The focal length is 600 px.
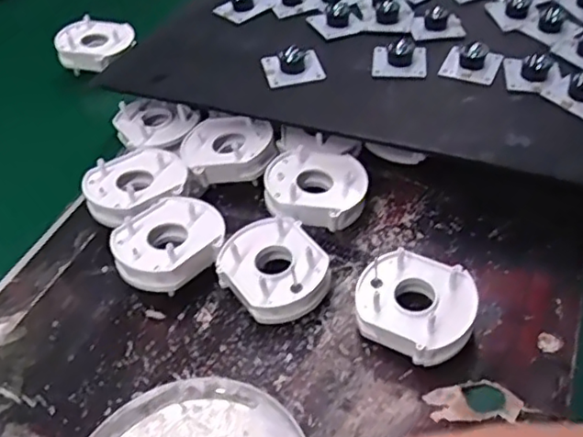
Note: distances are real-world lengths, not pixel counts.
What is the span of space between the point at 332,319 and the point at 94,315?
156 mm

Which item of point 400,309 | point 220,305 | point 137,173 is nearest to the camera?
point 400,309

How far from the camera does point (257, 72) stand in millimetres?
488

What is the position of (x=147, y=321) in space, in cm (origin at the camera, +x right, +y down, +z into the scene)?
(-9.2, 6.6, 39.7)

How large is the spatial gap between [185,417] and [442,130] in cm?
25.0

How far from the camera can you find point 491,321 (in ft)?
1.20

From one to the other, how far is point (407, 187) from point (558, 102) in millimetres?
127

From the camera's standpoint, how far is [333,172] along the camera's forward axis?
43.3 centimetres

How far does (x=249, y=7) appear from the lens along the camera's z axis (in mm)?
567

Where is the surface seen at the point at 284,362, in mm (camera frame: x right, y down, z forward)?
(-4, 87, 366)

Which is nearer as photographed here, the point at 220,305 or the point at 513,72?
the point at 220,305

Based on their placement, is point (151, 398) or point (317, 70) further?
point (317, 70)

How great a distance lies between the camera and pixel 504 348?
353 mm

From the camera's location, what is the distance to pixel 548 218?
399 millimetres

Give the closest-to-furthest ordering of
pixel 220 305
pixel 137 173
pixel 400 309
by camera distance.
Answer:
pixel 400 309, pixel 220 305, pixel 137 173

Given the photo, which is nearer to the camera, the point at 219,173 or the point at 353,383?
the point at 353,383

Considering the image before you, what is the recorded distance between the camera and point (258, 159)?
1.479 ft

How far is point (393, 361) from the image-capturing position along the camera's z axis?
0.35m

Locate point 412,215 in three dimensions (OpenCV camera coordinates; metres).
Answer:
(0.088, -0.002, 0.435)

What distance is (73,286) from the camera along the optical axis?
42.4cm

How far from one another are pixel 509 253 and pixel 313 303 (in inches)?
5.57

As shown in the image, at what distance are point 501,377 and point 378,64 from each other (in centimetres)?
26.2

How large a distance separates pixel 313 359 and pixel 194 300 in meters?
0.09
